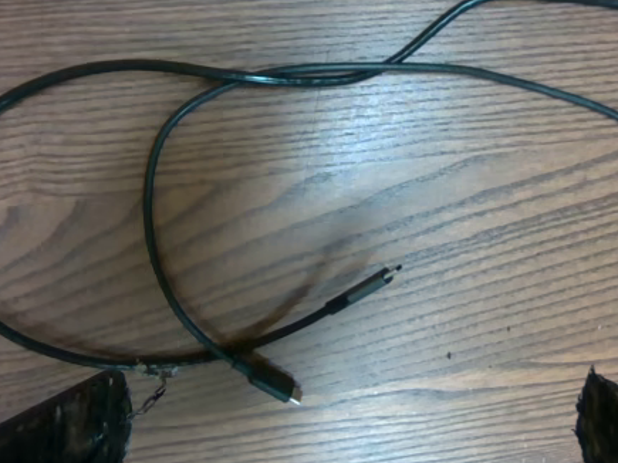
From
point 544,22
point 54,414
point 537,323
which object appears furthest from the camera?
point 537,323

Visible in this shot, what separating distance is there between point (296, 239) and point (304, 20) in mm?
106

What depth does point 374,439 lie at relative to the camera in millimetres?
257

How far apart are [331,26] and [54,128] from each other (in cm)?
13.8

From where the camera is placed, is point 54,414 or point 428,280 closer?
point 54,414

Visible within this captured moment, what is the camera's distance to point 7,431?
71 millimetres

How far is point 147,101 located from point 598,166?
235mm

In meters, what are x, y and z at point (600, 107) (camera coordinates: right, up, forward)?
(0.155, 0.066, 0.229)

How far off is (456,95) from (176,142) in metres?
0.14

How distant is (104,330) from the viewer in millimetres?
243

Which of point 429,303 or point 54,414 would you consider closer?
point 54,414

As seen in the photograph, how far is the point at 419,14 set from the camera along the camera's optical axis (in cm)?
22.2

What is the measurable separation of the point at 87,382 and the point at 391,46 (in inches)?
7.78

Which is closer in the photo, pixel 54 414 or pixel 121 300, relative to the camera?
pixel 54 414

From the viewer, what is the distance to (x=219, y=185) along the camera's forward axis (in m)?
0.23

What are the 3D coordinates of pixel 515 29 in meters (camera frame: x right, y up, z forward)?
(0.104, 0.103, 0.224)

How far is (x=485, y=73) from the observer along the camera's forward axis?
22.5 cm

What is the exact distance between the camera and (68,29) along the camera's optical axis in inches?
8.69

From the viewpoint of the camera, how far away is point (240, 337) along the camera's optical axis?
0.24 metres

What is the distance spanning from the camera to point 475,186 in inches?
9.28

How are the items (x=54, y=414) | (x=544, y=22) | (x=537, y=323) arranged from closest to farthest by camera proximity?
(x=54, y=414)
(x=544, y=22)
(x=537, y=323)

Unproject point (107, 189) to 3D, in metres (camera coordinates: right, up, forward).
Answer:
(-0.095, 0.020, 0.232)

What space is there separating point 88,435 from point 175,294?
0.16m
